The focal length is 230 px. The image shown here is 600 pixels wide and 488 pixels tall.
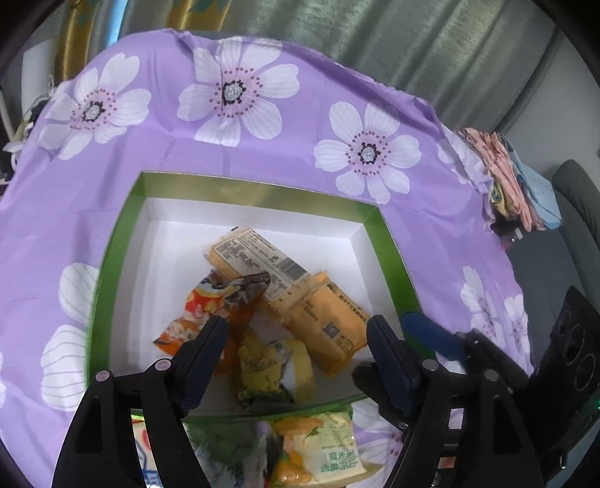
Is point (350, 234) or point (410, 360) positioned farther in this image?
point (350, 234)

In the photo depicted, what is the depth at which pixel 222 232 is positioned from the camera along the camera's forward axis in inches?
9.77

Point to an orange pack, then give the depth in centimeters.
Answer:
(330, 322), 20.2 centimeters

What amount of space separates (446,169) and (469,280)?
0.26 metres

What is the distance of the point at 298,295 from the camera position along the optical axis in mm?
199

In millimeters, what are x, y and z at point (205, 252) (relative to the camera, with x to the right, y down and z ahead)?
(-97, -5, 229)

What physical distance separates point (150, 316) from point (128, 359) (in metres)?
0.05

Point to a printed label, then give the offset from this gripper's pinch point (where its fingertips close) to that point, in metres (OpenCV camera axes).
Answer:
[258,262], offset (-0.036, -0.029, 0.084)

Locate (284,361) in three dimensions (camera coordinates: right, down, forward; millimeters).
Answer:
(-10, 74, 151)

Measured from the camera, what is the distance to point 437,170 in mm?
442

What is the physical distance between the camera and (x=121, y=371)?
0.12m

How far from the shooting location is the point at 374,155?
43.7 cm

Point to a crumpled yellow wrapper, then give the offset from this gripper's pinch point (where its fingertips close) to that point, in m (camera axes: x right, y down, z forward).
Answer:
(270, 367), offset (-0.018, 0.039, 0.009)

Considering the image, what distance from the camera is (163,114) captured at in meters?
0.32

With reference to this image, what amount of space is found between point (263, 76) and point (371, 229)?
12.75 inches

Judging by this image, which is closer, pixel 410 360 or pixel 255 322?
pixel 410 360

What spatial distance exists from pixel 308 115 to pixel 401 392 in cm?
44.1

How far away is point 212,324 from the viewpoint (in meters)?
0.10

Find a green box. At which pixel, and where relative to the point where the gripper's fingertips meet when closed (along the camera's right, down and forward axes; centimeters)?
(258,188), offset (-3.8, -10.1, 8.7)

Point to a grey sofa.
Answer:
(577, 195)

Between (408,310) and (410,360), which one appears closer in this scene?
(410,360)

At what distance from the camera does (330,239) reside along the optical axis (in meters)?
0.30
